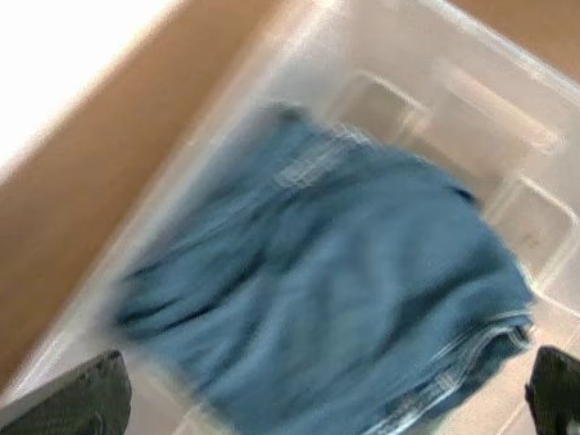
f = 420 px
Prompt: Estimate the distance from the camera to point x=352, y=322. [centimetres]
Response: Relative to the camera, point x=352, y=322 sits at a depth of 28.1cm.

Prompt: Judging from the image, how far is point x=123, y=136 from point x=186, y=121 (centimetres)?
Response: Point x=123, y=136 and point x=186, y=121 sit about 6.9cm from each other.

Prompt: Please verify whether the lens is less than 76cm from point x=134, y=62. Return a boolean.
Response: True

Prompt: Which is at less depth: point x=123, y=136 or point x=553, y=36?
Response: Of point x=123, y=136 and point x=553, y=36, the lower depth value goes to point x=553, y=36.

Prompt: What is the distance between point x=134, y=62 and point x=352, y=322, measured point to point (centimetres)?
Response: The actual distance between point x=134, y=62 and point x=352, y=322 is close to 34.8cm.

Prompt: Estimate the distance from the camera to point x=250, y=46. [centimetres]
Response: In this image, the depth of point x=250, y=46 is roughly 41.8cm.

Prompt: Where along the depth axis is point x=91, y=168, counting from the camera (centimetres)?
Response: The depth of point x=91, y=168 is 44.7cm.

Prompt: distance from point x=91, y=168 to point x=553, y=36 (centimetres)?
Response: Taking depth into account, point x=91, y=168 and point x=553, y=36 are 46.2cm apart.

